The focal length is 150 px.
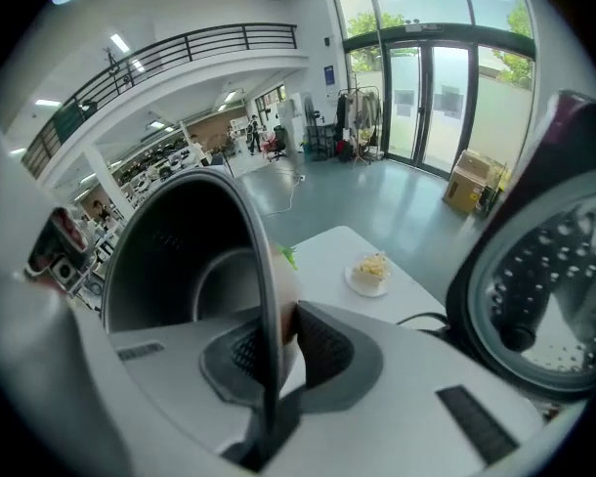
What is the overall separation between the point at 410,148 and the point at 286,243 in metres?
3.141

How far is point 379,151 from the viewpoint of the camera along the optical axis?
2.733 meters

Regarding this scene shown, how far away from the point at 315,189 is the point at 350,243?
2015 mm

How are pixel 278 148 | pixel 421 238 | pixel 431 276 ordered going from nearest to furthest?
1. pixel 431 276
2. pixel 421 238
3. pixel 278 148

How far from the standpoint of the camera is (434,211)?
154.6cm

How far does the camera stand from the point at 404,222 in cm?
152.2

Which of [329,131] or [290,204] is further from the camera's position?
[329,131]

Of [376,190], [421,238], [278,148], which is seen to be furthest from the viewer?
[278,148]

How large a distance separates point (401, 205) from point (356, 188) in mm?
745

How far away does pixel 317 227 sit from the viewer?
171.3 cm

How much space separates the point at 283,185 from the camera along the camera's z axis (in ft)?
8.760

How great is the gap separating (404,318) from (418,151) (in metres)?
3.401

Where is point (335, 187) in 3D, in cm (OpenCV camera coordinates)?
(61.7, -83.9, 228.6)

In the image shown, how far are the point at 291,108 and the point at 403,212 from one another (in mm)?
4246

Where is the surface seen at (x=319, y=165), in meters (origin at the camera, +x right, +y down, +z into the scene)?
(0.479, -1.656, 3.109)

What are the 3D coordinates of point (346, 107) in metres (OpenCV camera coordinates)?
(0.985, -2.654, 2.273)

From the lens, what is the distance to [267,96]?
4661 millimetres

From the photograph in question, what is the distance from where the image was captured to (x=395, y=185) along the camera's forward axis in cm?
207.0

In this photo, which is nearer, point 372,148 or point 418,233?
point 418,233

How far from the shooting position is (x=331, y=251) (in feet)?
1.681

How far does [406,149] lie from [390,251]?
2.609m

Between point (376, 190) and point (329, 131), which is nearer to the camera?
point (376, 190)

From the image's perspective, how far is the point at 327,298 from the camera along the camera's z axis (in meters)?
0.401
